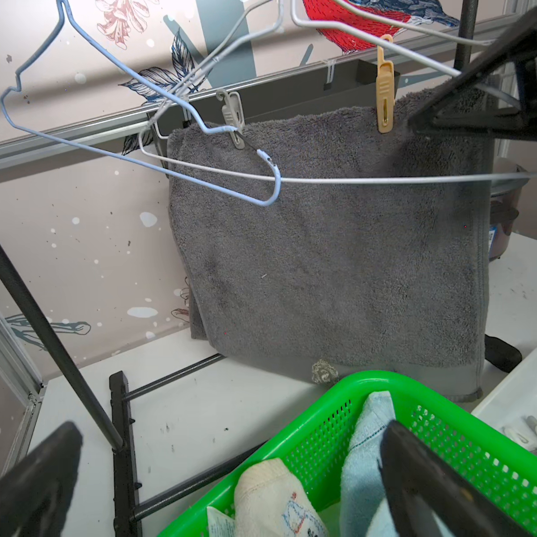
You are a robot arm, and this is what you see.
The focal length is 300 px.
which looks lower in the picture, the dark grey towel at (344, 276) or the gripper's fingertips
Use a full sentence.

In the picture, the gripper's fingertips appear lower than the dark grey towel at (344, 276).

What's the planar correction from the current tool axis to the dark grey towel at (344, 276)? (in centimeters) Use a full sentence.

To line the gripper up with the dark grey towel at (344, 276) in its own frame, it should move 15.5 centimeters to the right and 10.9 centimeters down.

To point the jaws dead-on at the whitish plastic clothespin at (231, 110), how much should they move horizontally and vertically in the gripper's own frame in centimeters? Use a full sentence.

The in-plane displacement between the gripper axis and the whitish plastic clothespin at (231, 110) amounts to 0.4 centimeters to the right and 7.8 centimeters up.

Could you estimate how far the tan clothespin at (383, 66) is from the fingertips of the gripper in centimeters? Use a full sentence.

The distance separating the tan clothespin at (383, 66) from the fingertips is 32.8 centimeters.

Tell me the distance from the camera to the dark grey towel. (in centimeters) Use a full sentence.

The picture puts the dark grey towel at a depth of 40.2 centimeters.

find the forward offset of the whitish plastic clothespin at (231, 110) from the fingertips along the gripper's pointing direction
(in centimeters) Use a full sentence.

The axial distance from the jaws to the whitish plastic clothespin at (231, 110) is 30.4 centimeters.

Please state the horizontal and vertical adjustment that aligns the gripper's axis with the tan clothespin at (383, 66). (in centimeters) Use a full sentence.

To line the gripper up with the tan clothespin at (383, 66) in its own frame, it should move 14.7 centimeters to the right and 11.5 centimeters up.

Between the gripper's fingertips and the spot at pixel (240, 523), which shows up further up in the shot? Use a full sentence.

The gripper's fingertips are further up in the shot.

